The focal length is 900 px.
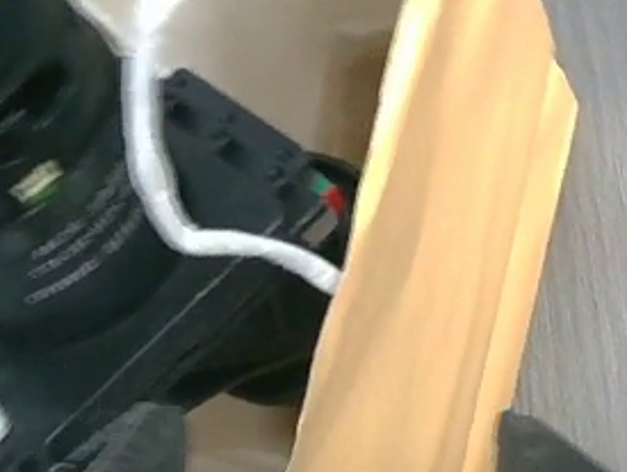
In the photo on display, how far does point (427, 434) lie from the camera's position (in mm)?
311

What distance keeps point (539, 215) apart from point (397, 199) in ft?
0.664

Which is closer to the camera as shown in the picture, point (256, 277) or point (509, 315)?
point (256, 277)

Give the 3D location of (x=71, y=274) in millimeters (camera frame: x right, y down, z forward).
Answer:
(-45, 8, 171)

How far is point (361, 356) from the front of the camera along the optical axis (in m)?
0.234

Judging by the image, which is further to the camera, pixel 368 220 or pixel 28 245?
pixel 368 220

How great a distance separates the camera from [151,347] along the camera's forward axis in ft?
0.591

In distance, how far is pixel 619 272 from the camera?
17.06 inches

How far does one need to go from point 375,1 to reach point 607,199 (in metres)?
0.152

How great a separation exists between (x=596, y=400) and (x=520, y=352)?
0.142 ft

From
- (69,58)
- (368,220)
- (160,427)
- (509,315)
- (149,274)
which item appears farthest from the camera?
(509,315)

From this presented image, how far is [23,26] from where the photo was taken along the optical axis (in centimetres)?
15.1

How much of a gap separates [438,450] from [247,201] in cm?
17.0

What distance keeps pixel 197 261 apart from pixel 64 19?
2.11 inches

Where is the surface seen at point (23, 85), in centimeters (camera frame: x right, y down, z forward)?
(-4.8, -2.5, 15.3)

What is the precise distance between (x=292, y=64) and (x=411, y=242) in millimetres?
182

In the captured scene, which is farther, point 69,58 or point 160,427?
point 69,58

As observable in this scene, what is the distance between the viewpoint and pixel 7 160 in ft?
0.509

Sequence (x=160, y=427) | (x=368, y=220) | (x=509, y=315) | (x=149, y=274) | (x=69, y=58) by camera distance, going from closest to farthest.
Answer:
(x=160, y=427)
(x=69, y=58)
(x=149, y=274)
(x=368, y=220)
(x=509, y=315)

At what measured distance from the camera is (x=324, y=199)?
200 mm

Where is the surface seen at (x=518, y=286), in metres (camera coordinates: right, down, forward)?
(0.094, 0.023, 0.405)

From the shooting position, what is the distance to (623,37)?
1.503 feet

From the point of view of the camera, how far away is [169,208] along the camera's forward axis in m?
0.177
